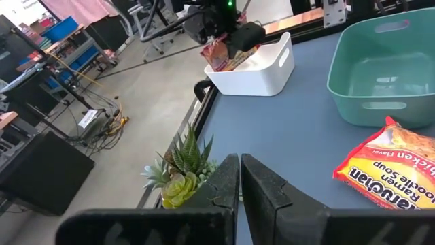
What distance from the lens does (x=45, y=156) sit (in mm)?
1959

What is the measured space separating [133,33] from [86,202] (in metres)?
2.951

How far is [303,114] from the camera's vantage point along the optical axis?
1.387 ft

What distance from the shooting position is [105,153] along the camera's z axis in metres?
2.430

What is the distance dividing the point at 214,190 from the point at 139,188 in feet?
6.297

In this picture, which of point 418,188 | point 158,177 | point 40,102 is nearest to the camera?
point 418,188

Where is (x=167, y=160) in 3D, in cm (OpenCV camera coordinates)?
(-8.4, 5.7, 35.5)

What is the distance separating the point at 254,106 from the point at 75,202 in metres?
2.273

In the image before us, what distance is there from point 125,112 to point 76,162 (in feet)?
3.098

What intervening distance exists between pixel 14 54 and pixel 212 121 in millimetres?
3132

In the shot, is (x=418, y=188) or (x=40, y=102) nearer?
(x=418, y=188)

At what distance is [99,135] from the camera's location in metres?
2.794

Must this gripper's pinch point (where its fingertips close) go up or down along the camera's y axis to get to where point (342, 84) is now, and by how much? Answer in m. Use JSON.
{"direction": "up", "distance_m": 0.091}

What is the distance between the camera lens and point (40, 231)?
1971 mm

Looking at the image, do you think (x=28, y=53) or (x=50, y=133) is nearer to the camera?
(x=50, y=133)

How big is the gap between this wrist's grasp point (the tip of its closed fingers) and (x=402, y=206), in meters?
0.233

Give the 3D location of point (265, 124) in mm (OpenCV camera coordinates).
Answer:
(96, -1, 452)

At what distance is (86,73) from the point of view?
4664 mm

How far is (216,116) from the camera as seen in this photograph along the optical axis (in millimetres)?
544

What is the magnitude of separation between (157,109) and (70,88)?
1388 millimetres

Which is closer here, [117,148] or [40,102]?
[117,148]

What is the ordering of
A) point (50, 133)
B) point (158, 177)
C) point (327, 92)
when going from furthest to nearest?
point (50, 133) → point (327, 92) → point (158, 177)

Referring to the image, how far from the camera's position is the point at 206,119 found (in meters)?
0.556

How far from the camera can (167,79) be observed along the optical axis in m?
3.061

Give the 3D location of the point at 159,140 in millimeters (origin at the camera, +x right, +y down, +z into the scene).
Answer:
(-582, 153, 2138)

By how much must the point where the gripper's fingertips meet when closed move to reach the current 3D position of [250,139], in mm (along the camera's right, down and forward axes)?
(51, 10, 335)

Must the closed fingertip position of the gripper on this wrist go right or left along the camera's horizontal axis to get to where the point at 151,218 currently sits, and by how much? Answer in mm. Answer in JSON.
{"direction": "left", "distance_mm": 21}
